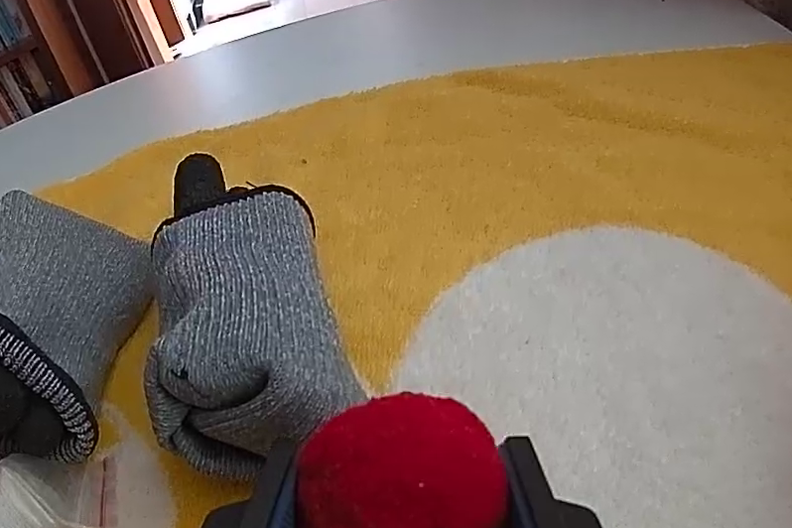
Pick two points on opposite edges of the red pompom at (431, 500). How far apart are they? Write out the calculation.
Real size ~ 3.7 cm
Opposite edges: (297, 500), (507, 500)
Size in pixels = 507 - 297 = 210 px
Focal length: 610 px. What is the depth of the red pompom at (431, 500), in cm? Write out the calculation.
Distance = focal length * real size / size in pixels = 610 * 3.7 / 210 = 10.7 cm
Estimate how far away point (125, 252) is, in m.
0.212
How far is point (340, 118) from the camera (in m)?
0.302
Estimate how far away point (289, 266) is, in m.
0.160
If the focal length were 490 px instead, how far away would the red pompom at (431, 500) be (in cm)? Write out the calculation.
Distance = focal length * real size / size in pixels = 490 * 3.7 / 210 = 8.6 cm
